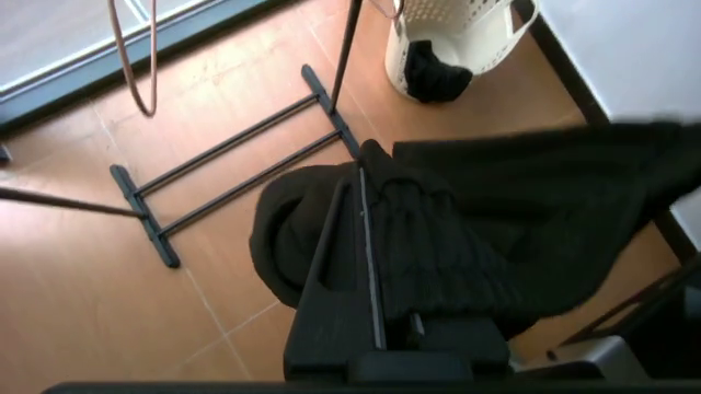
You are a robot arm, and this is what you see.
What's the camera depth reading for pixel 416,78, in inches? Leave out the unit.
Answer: 41.9
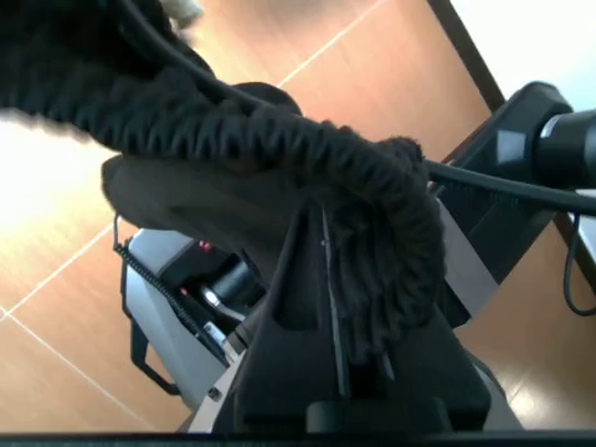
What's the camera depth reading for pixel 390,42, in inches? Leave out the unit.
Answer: 52.0
